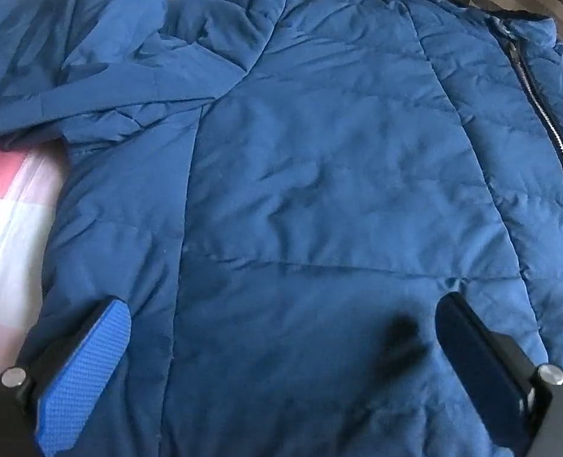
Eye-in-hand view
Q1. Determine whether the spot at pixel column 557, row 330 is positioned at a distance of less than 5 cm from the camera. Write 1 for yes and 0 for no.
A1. 0

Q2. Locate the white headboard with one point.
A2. I can't see the white headboard here.

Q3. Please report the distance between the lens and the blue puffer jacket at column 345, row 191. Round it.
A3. ~14 cm

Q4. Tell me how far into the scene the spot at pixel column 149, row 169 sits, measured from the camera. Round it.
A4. ~13 cm

